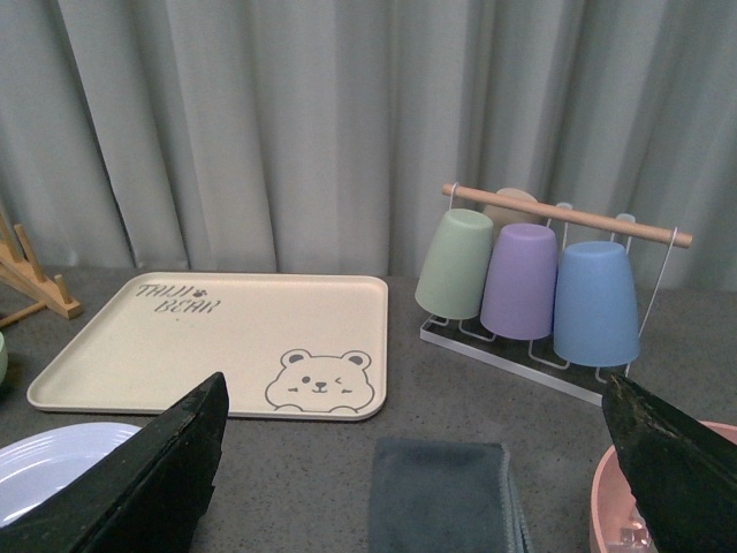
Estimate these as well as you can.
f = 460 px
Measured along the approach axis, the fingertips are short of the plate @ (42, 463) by 0.180 m.
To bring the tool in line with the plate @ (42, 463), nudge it left.
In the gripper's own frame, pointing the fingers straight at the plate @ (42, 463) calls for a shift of 0.286 m left and 0.257 m down.
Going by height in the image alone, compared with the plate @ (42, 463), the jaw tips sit higher.
